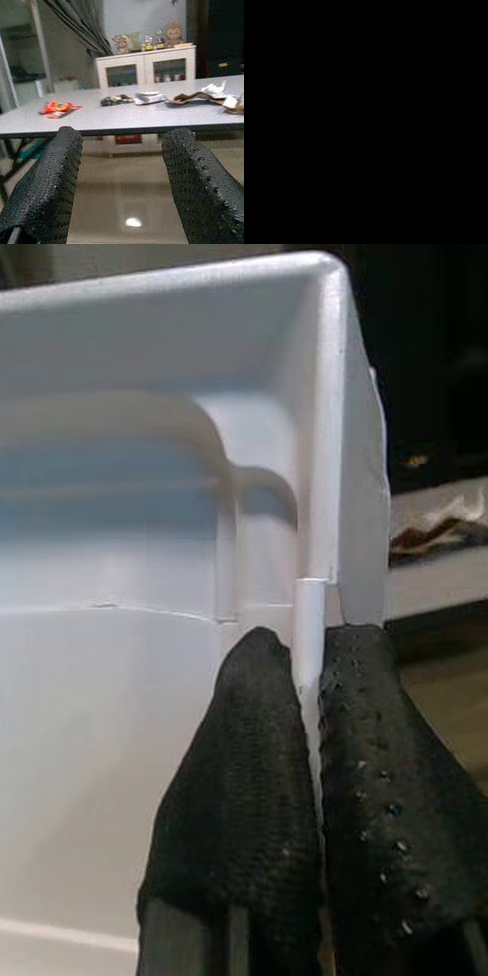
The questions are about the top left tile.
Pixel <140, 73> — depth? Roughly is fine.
1500 millimetres

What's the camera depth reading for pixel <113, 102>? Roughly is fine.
791 millimetres

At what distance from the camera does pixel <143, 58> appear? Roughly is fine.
1462 millimetres

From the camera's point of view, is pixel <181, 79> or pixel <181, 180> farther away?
Pixel <181, 79>

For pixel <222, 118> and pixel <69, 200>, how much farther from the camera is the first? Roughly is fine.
459 millimetres

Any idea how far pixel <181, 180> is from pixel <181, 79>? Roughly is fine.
1558 millimetres

